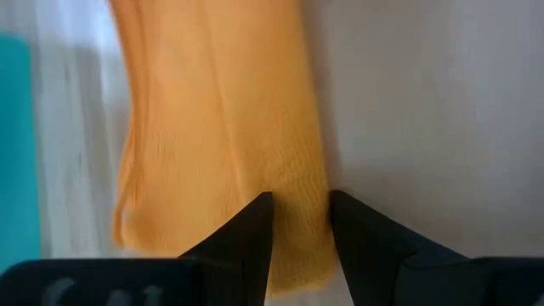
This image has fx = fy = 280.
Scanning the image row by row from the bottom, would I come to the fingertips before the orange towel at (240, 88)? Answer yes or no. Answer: Yes.
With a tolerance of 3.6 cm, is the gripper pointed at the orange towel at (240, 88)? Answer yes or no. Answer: No.
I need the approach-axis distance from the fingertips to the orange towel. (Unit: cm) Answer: ~3.1 cm.
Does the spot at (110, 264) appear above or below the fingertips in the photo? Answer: Below.
